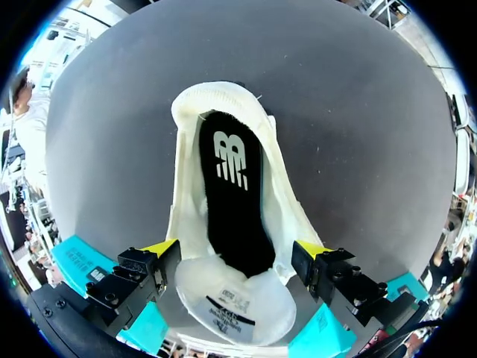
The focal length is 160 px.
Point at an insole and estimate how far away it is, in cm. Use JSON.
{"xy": [229, 147], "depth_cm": 15.0}
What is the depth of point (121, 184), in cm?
22.1
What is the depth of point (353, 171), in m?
0.17
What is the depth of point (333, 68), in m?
0.14
